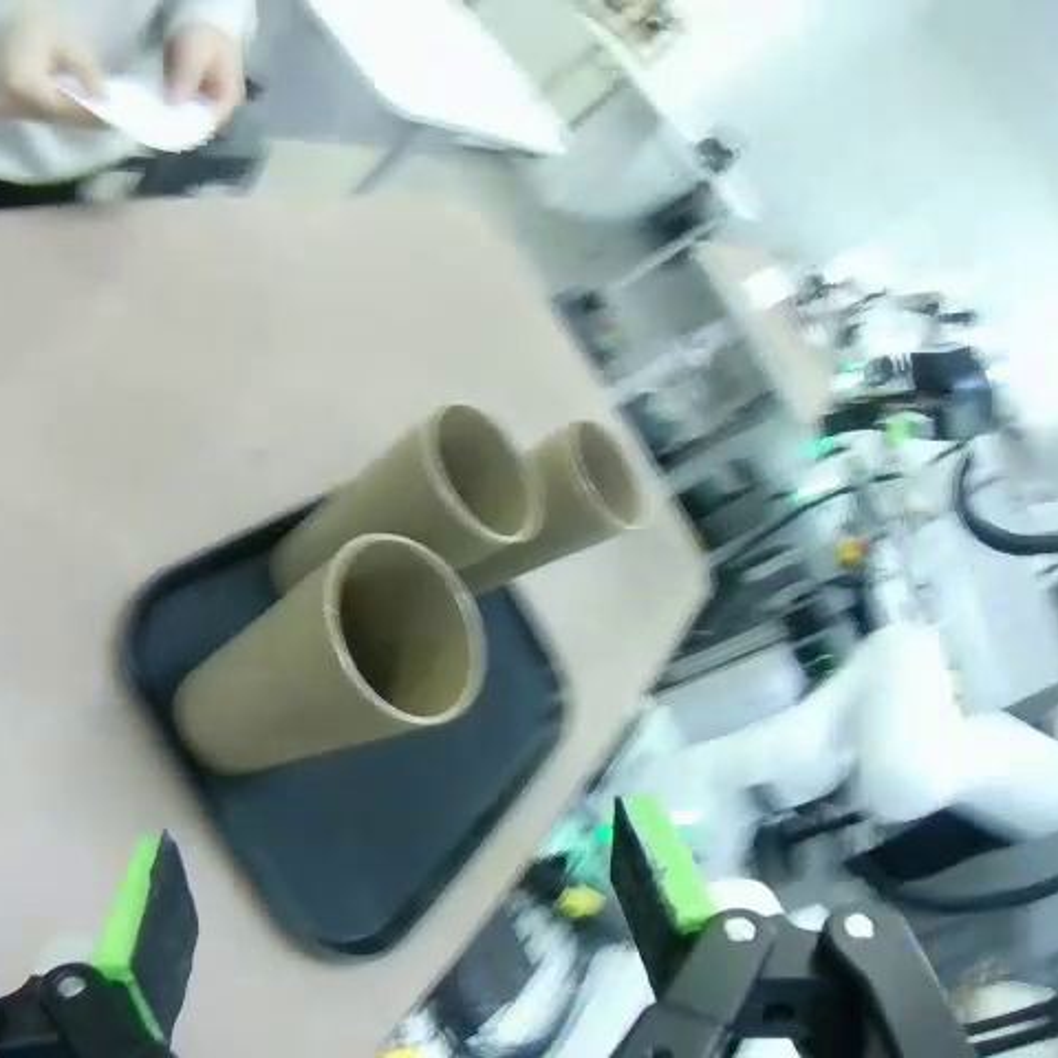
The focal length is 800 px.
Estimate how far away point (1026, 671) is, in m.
1.806
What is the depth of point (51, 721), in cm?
37.1
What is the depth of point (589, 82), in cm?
354.5
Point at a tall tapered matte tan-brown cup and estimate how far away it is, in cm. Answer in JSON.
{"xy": [289, 693], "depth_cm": 33.8}
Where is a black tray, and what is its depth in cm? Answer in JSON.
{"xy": [349, 838], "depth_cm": 46.3}
